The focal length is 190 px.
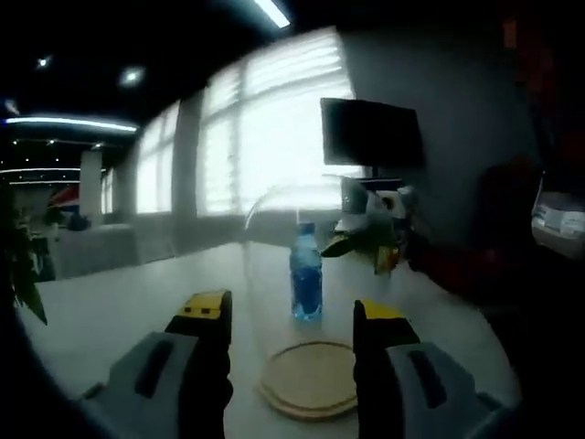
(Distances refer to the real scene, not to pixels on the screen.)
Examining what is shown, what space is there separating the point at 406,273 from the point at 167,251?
2.13 meters

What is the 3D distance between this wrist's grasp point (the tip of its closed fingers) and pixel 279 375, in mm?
200

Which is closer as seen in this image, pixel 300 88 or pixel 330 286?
pixel 330 286

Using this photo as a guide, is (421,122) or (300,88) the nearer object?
(421,122)

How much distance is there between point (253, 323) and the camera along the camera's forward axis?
36.7 centimetres

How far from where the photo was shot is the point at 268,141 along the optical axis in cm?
159.4

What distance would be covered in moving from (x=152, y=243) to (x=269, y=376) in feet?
6.68

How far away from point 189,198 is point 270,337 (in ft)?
7.13

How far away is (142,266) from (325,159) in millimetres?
1041

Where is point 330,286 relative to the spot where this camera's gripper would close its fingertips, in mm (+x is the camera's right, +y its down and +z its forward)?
(108, 175, 431)

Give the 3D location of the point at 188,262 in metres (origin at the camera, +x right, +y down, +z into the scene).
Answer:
(-0.505, 0.235, 0.787)

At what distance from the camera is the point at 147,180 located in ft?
8.54

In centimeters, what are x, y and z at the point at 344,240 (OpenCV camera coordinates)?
(8.6, 5.0, 33.5)

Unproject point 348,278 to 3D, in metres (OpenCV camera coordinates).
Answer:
(0.177, 0.220, 0.607)

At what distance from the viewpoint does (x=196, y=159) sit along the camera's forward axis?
2.01 metres

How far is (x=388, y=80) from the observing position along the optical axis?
1.10m

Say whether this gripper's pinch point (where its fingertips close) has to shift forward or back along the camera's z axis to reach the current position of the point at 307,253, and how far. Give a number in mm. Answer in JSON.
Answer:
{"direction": "forward", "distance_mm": 248}

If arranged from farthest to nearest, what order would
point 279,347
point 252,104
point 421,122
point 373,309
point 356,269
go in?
point 252,104, point 421,122, point 356,269, point 279,347, point 373,309

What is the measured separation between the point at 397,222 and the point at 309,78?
163.2 centimetres

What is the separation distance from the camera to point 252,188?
1670 mm

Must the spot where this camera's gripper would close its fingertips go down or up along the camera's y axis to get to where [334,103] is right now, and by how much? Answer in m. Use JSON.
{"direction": "up", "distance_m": 0.626}

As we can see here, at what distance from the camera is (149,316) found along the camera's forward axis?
0.32 metres

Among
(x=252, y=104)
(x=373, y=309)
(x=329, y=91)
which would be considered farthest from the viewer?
(x=252, y=104)

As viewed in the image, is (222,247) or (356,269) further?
(222,247)

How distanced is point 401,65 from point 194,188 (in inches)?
96.05

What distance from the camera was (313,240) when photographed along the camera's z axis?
377mm

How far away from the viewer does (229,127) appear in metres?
1.79
